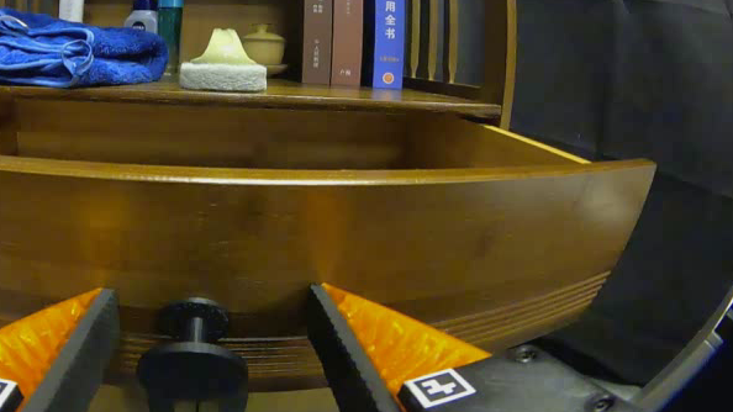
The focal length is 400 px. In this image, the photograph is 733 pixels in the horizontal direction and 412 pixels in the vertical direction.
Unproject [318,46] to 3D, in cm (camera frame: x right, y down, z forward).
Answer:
(-4.9, -21.7, 44.8)

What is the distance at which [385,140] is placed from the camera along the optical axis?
0.47 metres

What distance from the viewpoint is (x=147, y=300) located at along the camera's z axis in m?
0.13

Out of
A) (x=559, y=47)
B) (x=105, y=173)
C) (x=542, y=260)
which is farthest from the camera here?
(x=559, y=47)

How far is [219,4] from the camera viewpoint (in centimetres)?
51.3

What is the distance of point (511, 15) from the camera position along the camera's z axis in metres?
0.31

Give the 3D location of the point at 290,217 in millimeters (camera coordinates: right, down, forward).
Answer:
(-26, 5, 139)

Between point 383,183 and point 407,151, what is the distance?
0.34 metres

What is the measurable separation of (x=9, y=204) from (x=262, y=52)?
45.3cm

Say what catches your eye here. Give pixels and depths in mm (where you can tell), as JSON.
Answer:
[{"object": "blue towel", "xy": [54, 48]}, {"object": "sponge", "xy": [223, 73], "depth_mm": 274}, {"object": "counter", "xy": [283, 95], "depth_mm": 288}, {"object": "drawer", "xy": [209, 223], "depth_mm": 129}]

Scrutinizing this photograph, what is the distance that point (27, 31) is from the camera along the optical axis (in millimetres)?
227

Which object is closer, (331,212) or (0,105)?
(331,212)

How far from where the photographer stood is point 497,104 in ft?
1.16

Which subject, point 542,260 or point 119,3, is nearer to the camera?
point 542,260

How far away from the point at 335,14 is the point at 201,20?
23.5cm

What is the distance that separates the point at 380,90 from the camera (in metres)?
0.43

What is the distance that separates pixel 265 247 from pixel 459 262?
0.284 ft

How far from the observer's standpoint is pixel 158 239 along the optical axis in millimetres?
125
